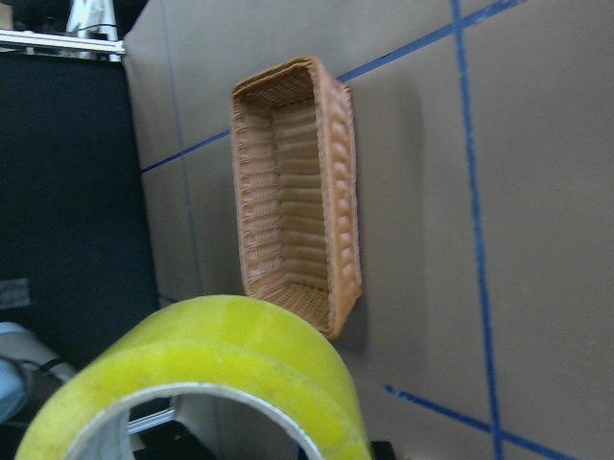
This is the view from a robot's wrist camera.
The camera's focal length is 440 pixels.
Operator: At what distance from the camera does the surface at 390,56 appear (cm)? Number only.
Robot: 49.0
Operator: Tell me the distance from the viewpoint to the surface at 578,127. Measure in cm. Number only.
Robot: 34.1
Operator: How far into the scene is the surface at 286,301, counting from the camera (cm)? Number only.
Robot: 67.3
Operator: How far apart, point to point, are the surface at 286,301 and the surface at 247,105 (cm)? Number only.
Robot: 30.5
